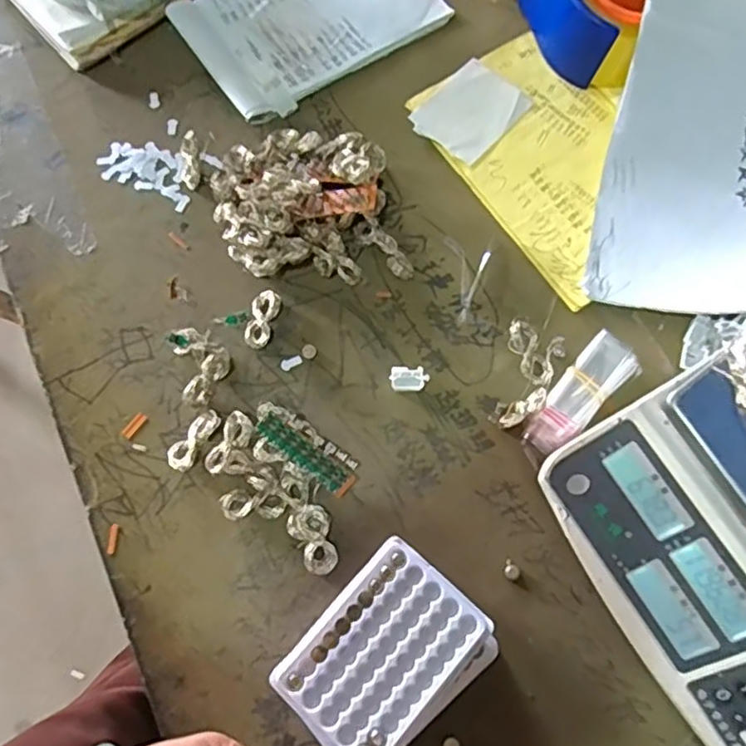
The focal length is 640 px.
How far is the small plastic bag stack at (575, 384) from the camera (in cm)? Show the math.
Opposite edges: (626, 345), (529, 443)
True span ≈ 11.1 cm
Apparent span = √((626 − 529)² + (443 − 345)²) = 138 px
Distance from the camera = focal length × true span / apparent span = 640 × 11.1 / 138 = 51.5 cm
